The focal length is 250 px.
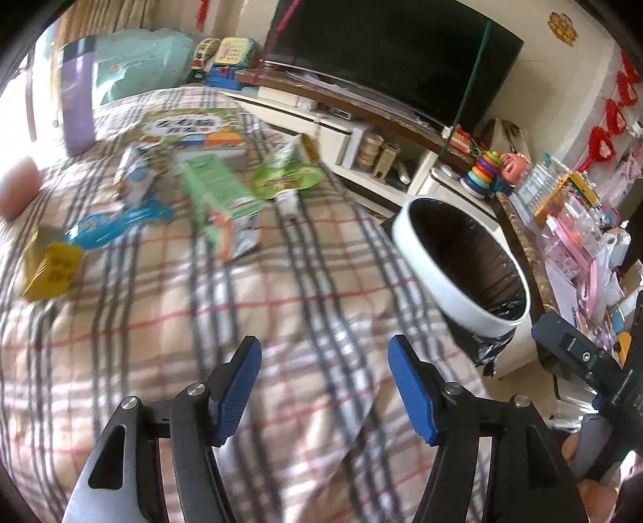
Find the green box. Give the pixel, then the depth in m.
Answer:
(224, 200), 0.160 m

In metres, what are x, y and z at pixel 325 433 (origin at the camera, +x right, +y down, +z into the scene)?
(0.002, 0.099, 0.120)

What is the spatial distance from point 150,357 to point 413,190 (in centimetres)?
124.4

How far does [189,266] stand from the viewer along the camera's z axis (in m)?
0.167

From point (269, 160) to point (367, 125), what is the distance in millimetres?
1019

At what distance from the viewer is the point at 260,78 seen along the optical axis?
97.5 cm

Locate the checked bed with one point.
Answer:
[279,282]

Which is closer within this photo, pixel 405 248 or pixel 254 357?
pixel 254 357

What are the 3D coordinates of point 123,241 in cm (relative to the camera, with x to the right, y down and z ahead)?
(-16.6, -1.9, 16.0)

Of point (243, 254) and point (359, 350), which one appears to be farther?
point (243, 254)

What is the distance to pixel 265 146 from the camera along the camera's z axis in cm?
31.6

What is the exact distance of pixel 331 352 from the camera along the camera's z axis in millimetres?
156

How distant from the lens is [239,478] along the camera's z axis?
89 mm

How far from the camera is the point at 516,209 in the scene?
662 millimetres

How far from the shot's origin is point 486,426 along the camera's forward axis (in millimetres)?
54

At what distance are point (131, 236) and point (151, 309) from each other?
7.9 centimetres

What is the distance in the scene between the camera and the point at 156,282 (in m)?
0.150

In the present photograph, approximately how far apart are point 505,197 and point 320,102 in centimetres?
96.8

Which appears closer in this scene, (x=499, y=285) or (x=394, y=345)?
(x=394, y=345)
